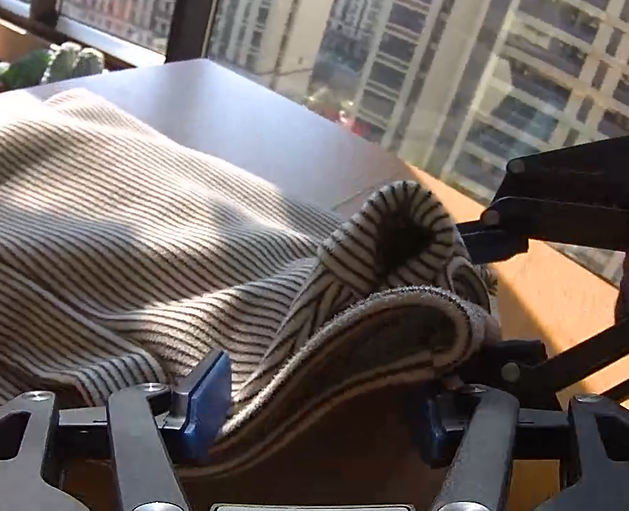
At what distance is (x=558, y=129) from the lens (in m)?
0.94

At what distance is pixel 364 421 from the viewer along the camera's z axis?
211mm

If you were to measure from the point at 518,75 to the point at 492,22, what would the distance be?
0.12m

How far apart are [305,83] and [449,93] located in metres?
0.34

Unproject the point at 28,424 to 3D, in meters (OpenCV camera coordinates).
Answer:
(-0.050, 0.030, 0.078)

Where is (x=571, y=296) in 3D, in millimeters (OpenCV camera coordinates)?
(191, 31, 352)

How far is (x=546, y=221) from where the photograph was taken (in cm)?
18.7

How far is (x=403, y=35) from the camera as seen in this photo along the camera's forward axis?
100.3 centimetres

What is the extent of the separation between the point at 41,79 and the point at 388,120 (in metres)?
0.96

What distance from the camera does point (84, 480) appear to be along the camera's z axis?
0.15 metres

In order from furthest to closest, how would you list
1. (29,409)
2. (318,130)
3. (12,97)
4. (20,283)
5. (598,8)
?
(598,8) > (318,130) > (12,97) > (20,283) > (29,409)

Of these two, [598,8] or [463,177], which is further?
[463,177]

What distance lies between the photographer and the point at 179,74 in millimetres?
459

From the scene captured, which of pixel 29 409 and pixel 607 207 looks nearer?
pixel 29 409

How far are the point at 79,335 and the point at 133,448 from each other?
0.323 feet

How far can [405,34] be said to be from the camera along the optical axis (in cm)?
100.1

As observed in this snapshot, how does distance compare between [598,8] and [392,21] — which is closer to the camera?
[598,8]

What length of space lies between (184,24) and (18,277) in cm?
115.8

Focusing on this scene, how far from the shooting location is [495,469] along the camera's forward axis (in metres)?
0.07

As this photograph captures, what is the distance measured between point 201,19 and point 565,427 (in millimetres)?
1262

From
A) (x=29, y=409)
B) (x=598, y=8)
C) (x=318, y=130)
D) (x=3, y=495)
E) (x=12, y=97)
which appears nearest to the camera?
(x=3, y=495)

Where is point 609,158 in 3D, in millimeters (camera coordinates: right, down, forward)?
(115, -37, 176)

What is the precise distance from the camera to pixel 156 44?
1.31 m
